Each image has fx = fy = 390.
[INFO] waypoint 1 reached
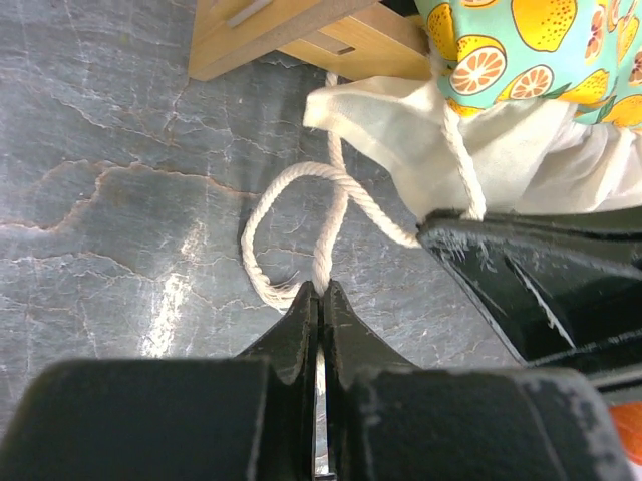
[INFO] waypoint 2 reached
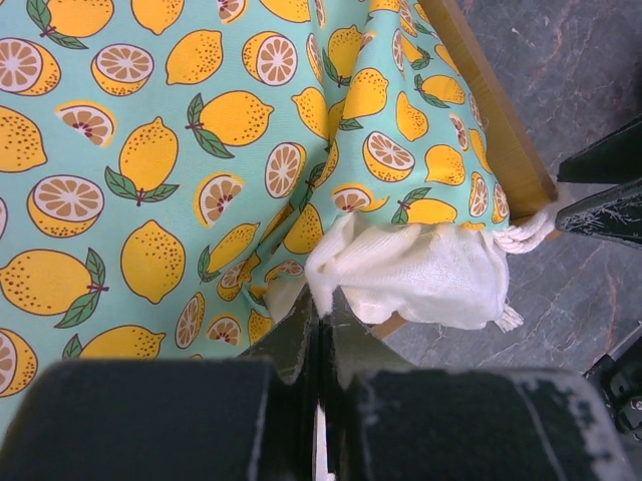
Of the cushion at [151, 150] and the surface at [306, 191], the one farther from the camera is the surface at [306, 191].
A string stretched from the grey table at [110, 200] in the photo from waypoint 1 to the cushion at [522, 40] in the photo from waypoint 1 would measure 184 millimeters.
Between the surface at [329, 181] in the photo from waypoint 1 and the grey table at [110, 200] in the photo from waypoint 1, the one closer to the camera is the grey table at [110, 200] in the photo from waypoint 1.
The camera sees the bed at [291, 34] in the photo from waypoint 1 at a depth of 124 millimeters.
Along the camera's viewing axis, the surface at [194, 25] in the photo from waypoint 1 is 191 millimeters out.
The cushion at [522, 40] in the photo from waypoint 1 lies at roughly 134 millimeters from the camera.
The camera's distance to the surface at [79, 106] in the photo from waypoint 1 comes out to 171 millimeters.
